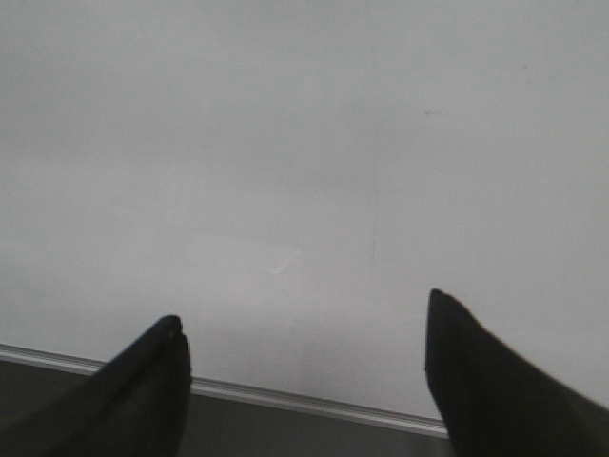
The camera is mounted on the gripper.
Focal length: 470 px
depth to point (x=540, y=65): 9.9 in
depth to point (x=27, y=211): 13.8 in
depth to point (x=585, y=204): 11.2 in
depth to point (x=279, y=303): 14.0 in
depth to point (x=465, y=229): 12.0 in
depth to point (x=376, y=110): 10.9 in
